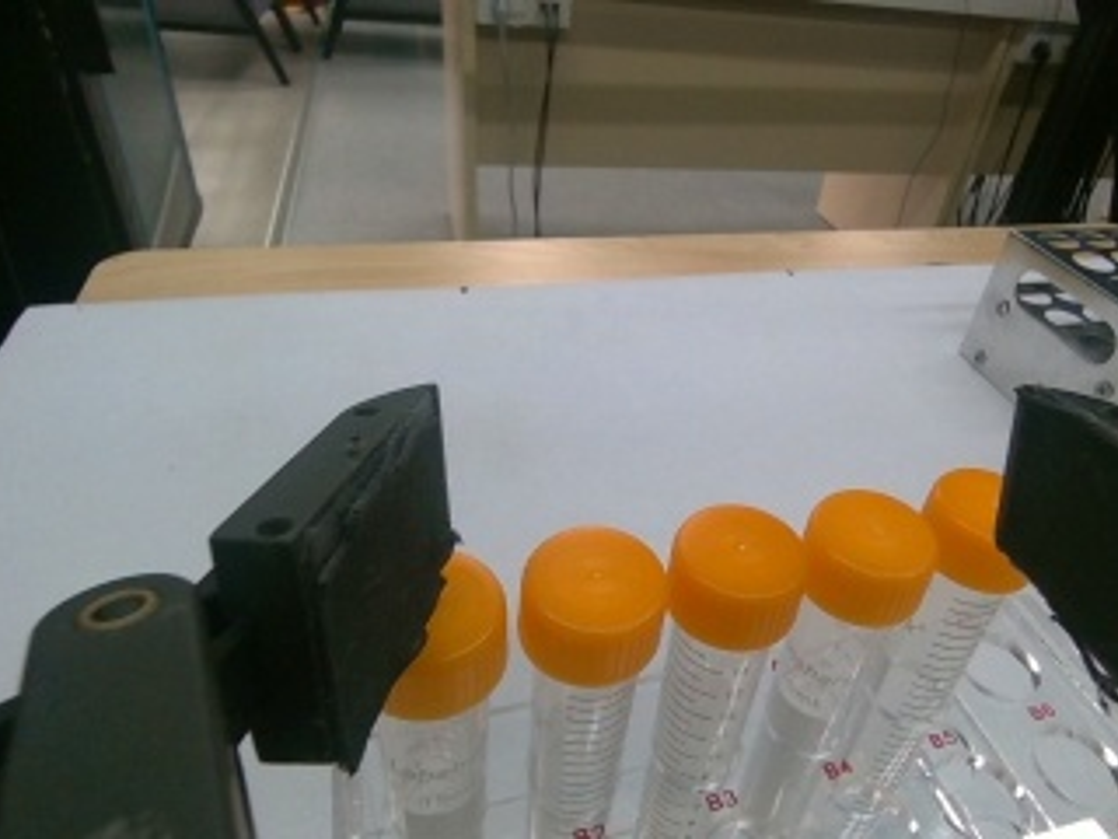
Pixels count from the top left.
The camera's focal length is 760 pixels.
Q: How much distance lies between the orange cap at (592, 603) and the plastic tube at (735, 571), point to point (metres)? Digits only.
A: 0.022
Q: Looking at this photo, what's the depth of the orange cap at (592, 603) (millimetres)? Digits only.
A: 102
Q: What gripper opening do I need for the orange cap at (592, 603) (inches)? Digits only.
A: 0.8
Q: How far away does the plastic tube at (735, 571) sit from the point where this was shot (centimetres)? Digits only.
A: 11.0
